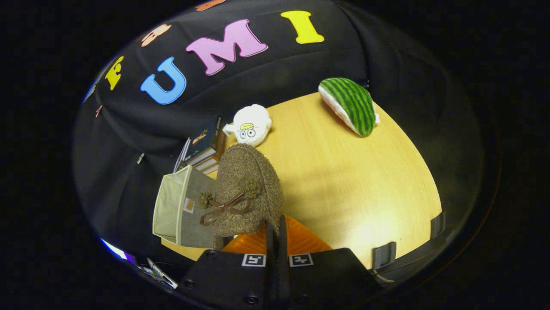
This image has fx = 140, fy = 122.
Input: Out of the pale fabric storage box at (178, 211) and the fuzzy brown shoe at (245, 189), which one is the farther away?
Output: The pale fabric storage box is further away.
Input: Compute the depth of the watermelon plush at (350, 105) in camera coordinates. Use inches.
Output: That's 14.2 in.
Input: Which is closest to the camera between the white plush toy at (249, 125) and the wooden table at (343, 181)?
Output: The wooden table is in front.
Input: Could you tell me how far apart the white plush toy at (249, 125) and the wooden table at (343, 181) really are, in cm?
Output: Roughly 38.5 cm.
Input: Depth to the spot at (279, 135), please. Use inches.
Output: Estimated at 21.3 in.
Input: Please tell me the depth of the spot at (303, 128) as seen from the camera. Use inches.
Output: 20.2 in, roughly.
